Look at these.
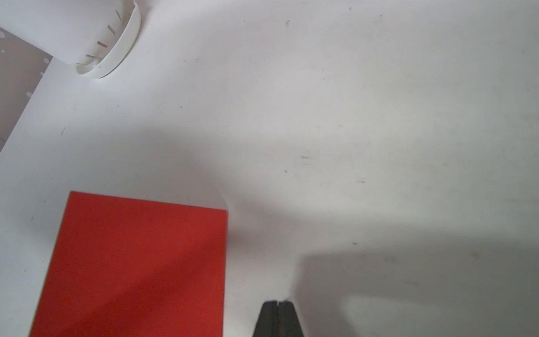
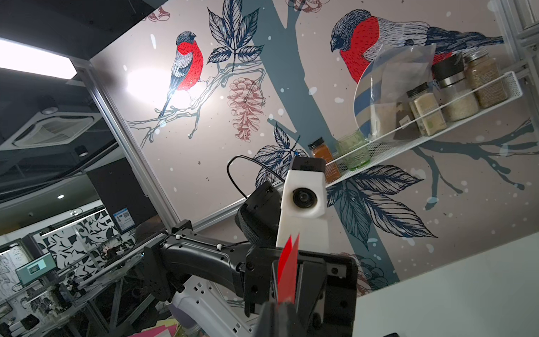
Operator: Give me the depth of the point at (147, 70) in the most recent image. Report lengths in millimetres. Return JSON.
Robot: {"value_mm": 727}
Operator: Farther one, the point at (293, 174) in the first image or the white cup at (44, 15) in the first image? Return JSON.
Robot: {"value": "white cup at (44, 15) in the first image"}
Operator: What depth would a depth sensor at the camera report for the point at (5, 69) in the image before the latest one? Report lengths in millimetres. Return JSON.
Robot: {"value_mm": 505}
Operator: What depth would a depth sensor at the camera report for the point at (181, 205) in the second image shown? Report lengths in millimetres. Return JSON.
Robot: {"value_mm": 785}
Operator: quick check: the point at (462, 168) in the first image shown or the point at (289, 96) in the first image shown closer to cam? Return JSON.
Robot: {"value": "point at (462, 168) in the first image shown"}
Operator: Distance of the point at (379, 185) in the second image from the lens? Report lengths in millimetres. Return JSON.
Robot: {"value_mm": 683}
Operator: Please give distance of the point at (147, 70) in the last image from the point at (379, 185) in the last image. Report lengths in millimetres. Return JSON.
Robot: {"value_mm": 750}
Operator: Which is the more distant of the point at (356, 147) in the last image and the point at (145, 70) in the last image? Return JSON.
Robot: {"value": "point at (145, 70) in the last image"}
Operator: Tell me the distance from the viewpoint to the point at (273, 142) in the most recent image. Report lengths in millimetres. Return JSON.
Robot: {"value_mm": 716}
